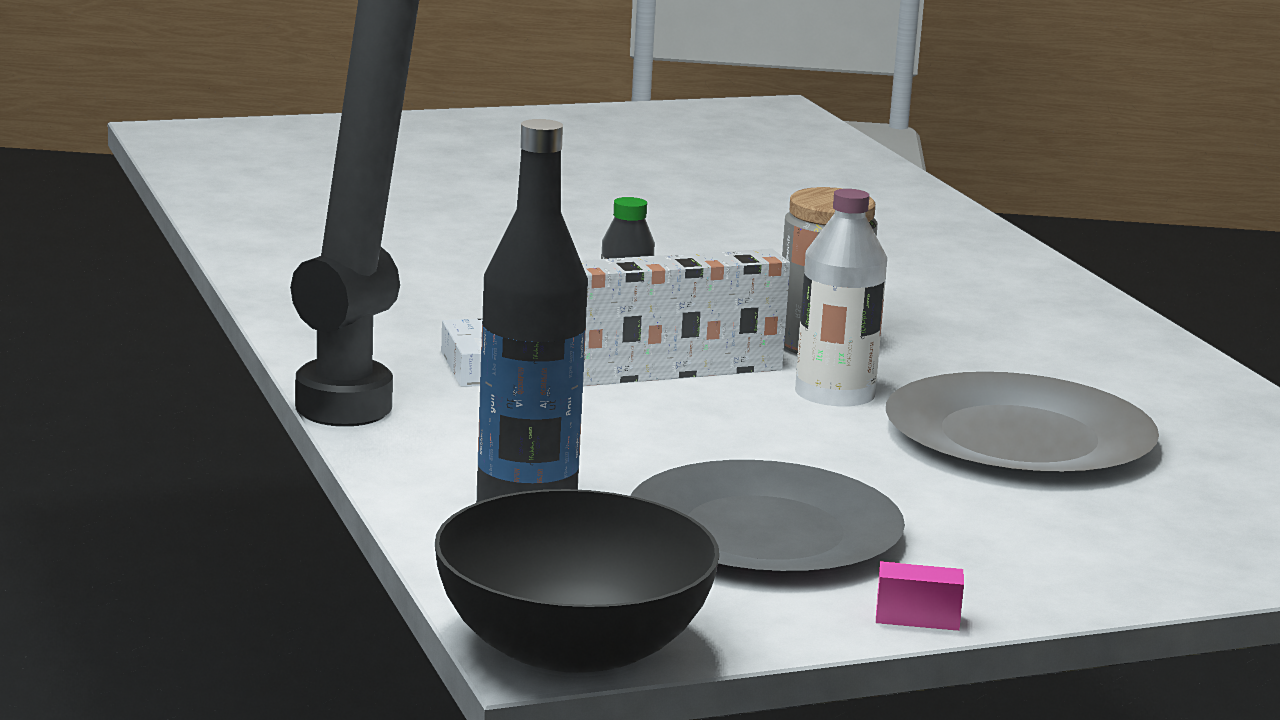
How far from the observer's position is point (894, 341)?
7.631 feet

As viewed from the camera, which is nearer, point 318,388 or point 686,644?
point 686,644

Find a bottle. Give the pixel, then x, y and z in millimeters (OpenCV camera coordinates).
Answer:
[533, 335], at (-76, -18, 1825)

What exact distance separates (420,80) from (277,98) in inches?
11.26

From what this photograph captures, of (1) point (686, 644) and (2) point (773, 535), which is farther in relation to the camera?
(2) point (773, 535)

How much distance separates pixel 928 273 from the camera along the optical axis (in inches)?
99.38

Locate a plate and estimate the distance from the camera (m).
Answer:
(780, 513), 1.927 m

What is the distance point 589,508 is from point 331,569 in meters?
1.56

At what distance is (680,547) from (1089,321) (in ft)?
2.61

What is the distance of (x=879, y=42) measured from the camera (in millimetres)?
3693

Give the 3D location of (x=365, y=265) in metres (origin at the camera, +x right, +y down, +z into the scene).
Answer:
(-0.219, -0.075, 2.027)

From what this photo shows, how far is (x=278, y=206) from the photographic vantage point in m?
2.62

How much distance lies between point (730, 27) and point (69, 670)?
4.491 ft

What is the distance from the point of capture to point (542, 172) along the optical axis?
1.81 metres

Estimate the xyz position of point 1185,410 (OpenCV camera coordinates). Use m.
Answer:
(0.471, 0.044, 2.196)

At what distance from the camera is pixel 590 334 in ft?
7.08

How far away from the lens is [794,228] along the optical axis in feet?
7.36

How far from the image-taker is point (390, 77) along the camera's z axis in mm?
1958

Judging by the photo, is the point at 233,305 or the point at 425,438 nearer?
the point at 425,438
